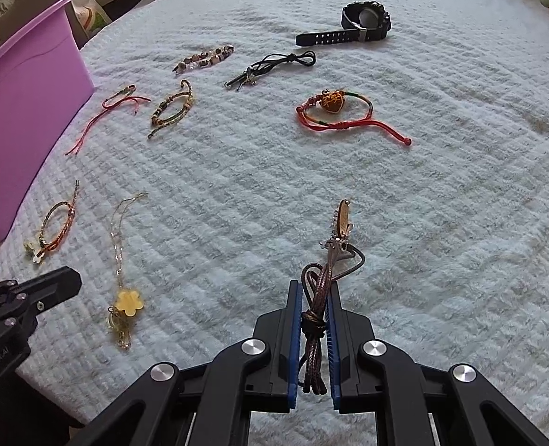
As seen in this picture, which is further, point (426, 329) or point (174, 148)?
point (174, 148)

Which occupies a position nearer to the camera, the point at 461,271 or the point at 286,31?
the point at 461,271

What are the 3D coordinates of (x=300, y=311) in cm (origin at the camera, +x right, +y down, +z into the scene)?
(0.9, 3.2, 10.1)

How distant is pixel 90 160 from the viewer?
0.281 metres

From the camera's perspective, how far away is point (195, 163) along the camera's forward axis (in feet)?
0.783

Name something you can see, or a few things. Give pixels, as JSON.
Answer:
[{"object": "brown cord necklace", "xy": [317, 295]}]

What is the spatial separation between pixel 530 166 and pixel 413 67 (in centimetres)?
17.0

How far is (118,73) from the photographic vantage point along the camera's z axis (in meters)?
0.409

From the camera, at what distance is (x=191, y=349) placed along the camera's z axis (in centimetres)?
16.2

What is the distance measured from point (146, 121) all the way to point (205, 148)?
10.9 centimetres

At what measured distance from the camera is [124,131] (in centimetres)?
29.2

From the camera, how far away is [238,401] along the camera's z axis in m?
0.057

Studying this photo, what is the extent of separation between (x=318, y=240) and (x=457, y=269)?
9.2 centimetres

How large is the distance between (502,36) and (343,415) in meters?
0.594

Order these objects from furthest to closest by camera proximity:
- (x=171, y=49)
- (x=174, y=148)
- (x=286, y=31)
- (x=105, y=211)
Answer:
(x=171, y=49) > (x=286, y=31) > (x=174, y=148) > (x=105, y=211)

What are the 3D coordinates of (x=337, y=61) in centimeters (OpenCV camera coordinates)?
(6.5, -18.1, 28.3)

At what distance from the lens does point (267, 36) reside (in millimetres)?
354

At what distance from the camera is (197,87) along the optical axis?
0.998ft
